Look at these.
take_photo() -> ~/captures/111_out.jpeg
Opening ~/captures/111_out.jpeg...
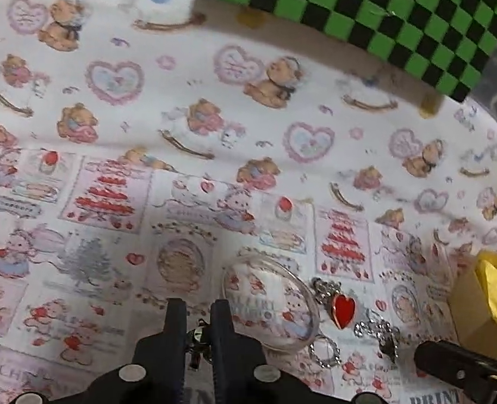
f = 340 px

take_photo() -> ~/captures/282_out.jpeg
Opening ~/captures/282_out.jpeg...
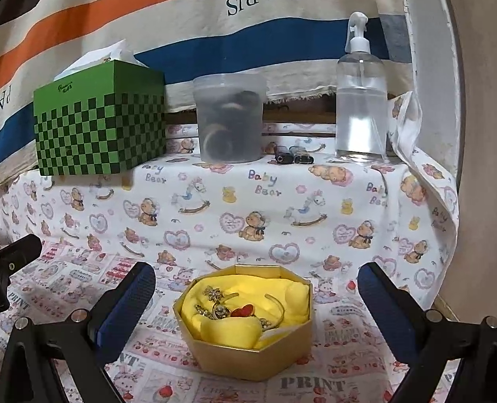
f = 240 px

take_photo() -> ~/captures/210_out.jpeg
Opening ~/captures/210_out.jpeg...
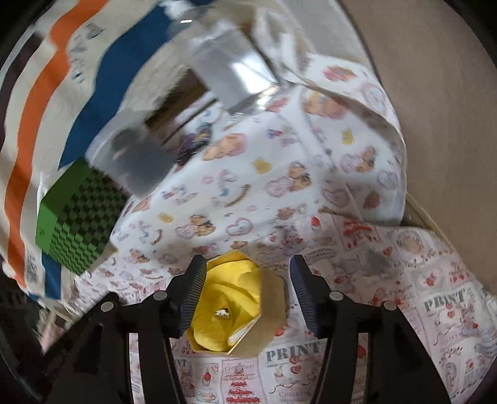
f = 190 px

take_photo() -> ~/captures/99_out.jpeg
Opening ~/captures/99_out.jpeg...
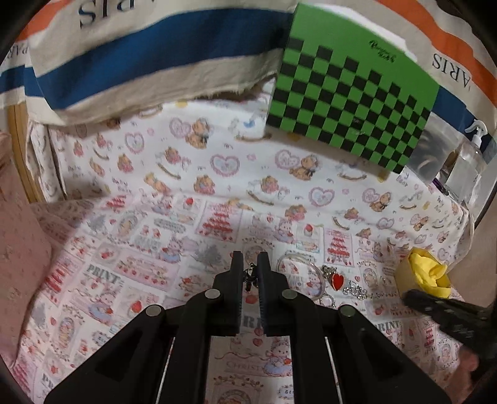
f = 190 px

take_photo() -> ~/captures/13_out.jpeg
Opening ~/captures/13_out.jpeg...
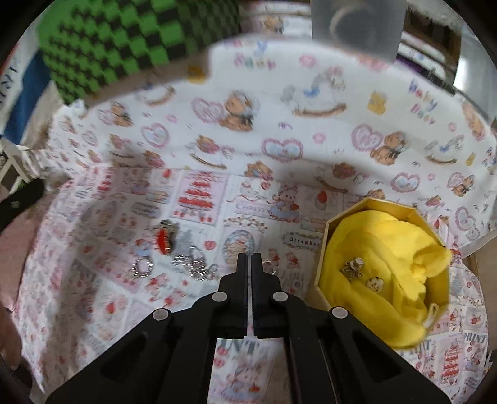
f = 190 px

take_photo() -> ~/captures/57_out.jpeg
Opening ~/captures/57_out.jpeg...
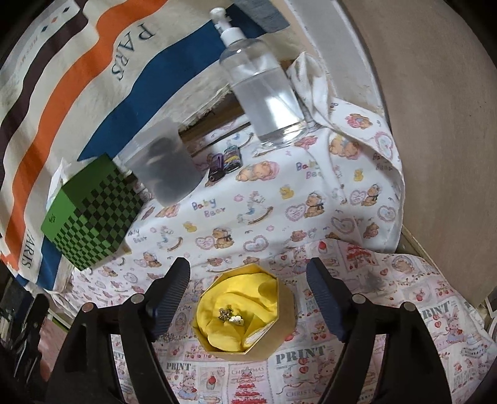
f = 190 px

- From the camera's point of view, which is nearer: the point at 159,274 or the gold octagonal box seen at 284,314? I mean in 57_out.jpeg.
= gold octagonal box seen at 284,314
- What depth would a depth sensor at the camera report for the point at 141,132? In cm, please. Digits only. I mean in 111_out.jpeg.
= 21.2
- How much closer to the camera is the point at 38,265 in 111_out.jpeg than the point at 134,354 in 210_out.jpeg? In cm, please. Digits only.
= 7.9
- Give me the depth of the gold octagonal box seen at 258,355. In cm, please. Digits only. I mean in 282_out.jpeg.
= 14.2
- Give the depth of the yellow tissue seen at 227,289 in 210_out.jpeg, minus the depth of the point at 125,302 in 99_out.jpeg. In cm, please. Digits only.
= 7.1
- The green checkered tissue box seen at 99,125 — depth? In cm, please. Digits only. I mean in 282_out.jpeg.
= 23.3
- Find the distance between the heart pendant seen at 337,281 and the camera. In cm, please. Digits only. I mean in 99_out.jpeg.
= 21.6
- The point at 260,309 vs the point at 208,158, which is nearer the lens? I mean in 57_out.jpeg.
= point at 260,309
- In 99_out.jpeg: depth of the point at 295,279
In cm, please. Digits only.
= 21.0
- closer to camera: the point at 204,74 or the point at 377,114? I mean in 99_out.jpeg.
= point at 377,114
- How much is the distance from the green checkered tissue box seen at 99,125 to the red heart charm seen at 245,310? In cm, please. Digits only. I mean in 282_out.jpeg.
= 25.7
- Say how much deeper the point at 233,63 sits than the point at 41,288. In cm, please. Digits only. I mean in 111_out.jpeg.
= 3.9
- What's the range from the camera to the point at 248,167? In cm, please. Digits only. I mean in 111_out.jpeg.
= 24.0
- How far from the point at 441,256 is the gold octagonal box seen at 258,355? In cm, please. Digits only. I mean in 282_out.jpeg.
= 27.6
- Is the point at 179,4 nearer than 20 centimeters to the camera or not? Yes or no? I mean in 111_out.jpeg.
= Yes.
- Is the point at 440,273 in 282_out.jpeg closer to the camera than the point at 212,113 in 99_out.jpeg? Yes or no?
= No.
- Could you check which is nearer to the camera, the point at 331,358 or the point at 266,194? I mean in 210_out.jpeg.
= point at 331,358
